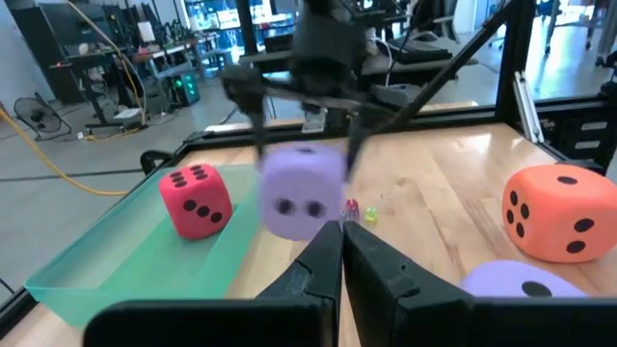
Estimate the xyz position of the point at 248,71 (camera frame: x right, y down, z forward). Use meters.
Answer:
(-0.058, -0.098, 0.289)

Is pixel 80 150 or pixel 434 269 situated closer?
pixel 434 269

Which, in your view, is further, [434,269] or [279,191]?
[434,269]

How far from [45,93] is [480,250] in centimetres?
632.6

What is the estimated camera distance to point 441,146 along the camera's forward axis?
23.64 inches

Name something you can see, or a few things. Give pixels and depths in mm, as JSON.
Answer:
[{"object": "floor fan", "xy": [34, 111], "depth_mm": 4116}]

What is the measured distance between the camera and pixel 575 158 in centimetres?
68.6

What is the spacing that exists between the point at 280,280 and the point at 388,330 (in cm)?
2.4

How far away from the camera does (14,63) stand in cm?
440.9

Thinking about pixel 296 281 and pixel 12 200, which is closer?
pixel 296 281

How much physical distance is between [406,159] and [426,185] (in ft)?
0.314

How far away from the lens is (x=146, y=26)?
4.379 m

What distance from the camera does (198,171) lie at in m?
0.443

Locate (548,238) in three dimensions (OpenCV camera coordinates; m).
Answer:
(0.238, 0.062, 0.310)

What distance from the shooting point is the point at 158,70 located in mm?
4498

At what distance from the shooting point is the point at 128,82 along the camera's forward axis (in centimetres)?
409.4

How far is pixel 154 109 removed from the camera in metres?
4.324

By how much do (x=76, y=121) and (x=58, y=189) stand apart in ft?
7.250
